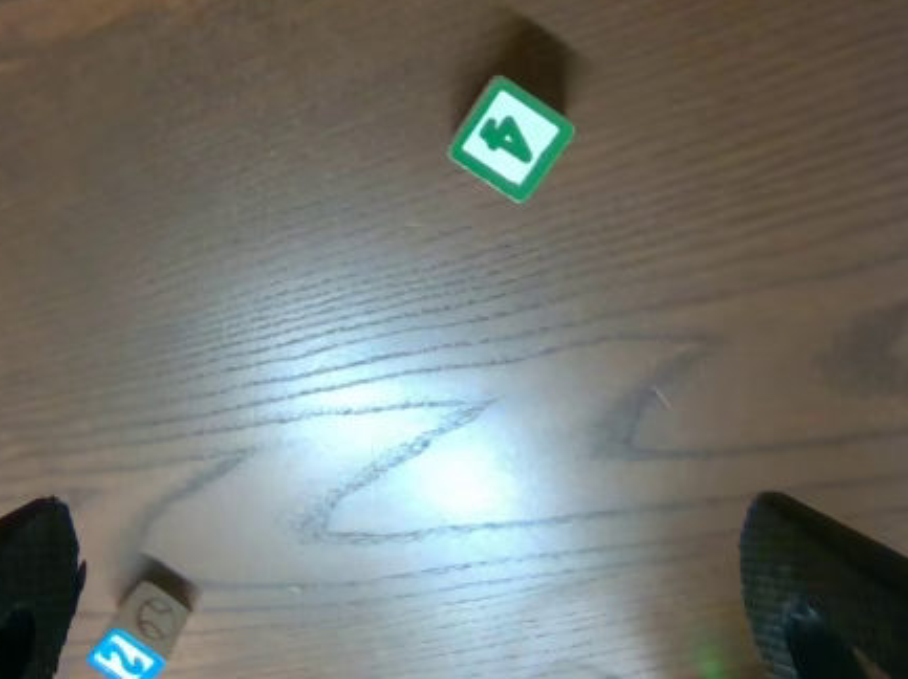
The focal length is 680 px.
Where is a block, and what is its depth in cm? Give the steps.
Position in the image: (514, 135)
Opposite edges: (471, 113), (550, 167)
Apparent size = √((550 - 471)² + (167 - 113)²) = 96 px
Physical size ≈ 3.0 cm
Depth = focal length · physical size / apparent size = 680 · 3.0 / 96 = 21.2 cm
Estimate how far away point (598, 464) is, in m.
0.28
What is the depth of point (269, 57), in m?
0.24
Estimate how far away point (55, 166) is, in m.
0.27
